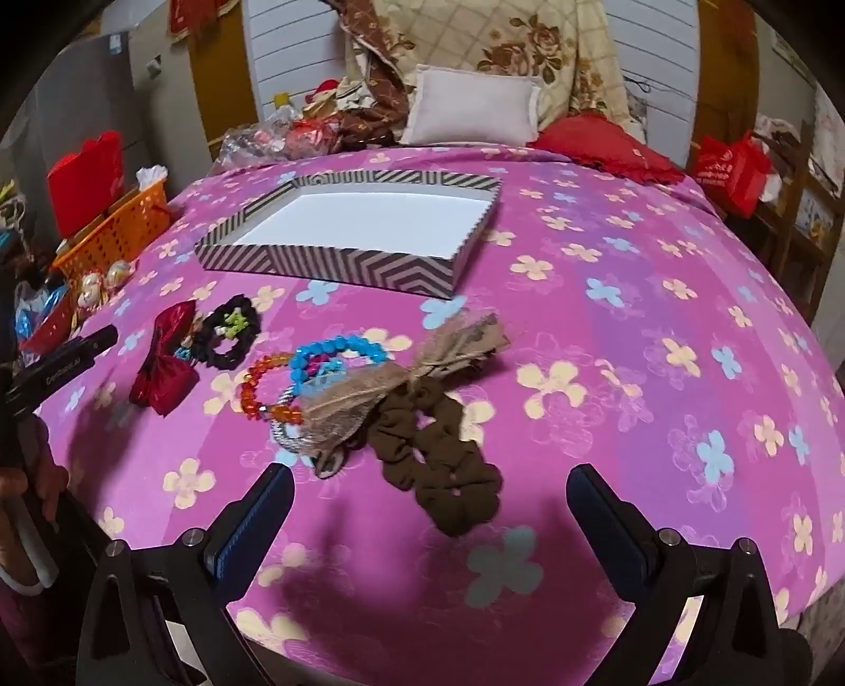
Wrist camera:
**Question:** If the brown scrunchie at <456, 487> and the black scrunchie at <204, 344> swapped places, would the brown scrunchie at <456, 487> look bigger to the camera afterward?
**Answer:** No

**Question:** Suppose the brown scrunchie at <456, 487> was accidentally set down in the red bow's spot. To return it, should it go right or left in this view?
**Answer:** Right

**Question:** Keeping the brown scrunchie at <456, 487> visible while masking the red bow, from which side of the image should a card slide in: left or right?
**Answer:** Left

